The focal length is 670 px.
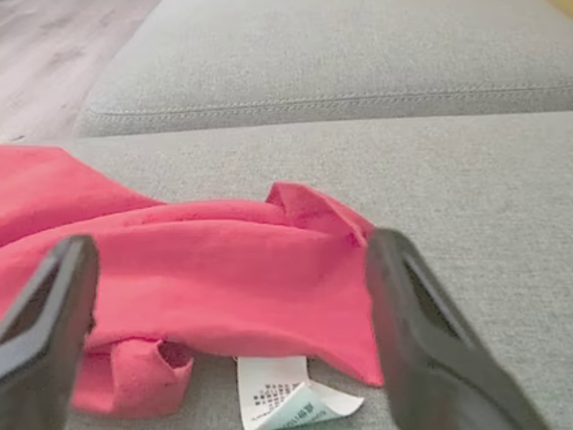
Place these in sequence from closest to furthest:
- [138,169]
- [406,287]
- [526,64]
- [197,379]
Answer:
1. [406,287]
2. [197,379]
3. [138,169]
4. [526,64]

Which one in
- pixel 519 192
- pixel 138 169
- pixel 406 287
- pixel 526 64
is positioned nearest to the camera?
pixel 406 287

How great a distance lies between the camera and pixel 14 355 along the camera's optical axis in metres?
0.08

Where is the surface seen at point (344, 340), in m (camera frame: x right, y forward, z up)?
(0.021, 0.247, -0.046)

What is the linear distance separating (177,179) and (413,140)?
151mm

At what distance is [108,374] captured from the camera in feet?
0.73

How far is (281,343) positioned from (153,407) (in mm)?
49

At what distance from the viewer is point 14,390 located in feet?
0.25

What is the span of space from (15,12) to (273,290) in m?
2.89

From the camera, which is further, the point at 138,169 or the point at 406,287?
the point at 138,169

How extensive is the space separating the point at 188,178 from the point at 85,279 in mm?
284

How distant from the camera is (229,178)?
0.38 meters

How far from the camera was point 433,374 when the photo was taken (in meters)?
0.08

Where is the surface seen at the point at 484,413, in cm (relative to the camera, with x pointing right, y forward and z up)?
(2.1, 7.5, -2.2)

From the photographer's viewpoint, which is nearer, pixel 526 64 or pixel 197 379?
pixel 197 379

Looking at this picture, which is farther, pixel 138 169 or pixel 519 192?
pixel 138 169

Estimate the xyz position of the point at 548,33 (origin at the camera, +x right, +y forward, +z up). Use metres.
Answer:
(0.260, 0.686, 0.183)

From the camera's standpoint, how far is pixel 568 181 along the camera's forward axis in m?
0.36

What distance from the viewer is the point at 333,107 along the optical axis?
0.63 metres

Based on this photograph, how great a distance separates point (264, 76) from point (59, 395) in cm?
58.5

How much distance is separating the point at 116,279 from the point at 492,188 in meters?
0.20

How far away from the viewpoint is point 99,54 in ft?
6.74

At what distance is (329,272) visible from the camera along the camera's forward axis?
0.26 metres
